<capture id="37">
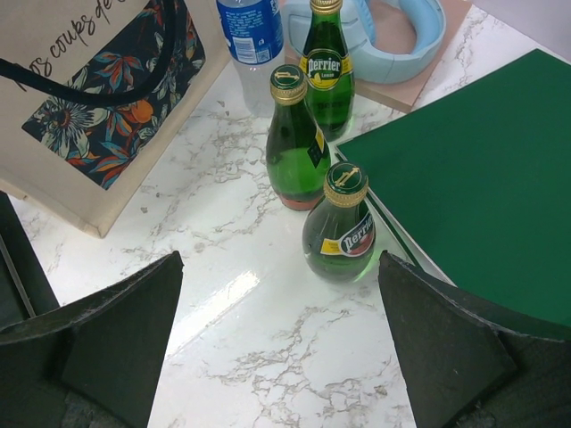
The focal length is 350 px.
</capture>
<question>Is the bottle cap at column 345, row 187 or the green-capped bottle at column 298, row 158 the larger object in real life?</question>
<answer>green-capped bottle</answer>
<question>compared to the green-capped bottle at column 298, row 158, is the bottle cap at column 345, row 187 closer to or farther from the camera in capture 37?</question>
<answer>closer</answer>
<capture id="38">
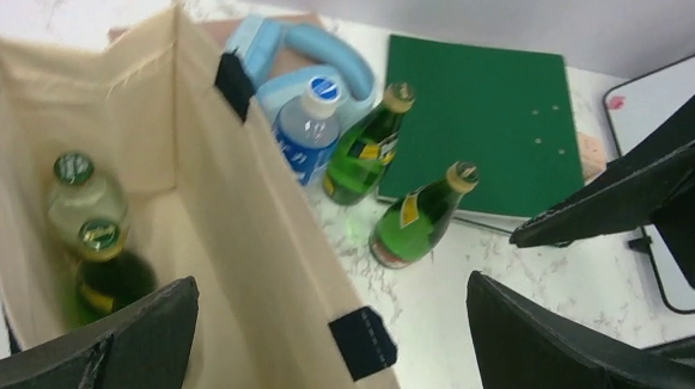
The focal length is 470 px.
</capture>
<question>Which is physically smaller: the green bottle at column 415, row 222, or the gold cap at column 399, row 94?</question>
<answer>gold cap</answer>
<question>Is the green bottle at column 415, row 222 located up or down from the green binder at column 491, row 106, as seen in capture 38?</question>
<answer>down</answer>
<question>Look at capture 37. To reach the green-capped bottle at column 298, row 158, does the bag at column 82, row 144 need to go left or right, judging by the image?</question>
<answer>right</answer>
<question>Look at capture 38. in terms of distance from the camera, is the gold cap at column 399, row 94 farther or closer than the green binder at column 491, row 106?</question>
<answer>closer</answer>
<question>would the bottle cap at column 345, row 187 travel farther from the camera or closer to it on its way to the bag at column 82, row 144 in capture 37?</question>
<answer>farther</answer>
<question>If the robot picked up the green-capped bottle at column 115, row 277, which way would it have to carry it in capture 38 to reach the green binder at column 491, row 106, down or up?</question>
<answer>up</answer>
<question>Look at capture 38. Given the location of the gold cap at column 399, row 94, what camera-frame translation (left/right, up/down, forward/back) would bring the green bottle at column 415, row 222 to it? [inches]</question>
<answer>left by 0.9, then up by 4.8, then back by 1.5</answer>
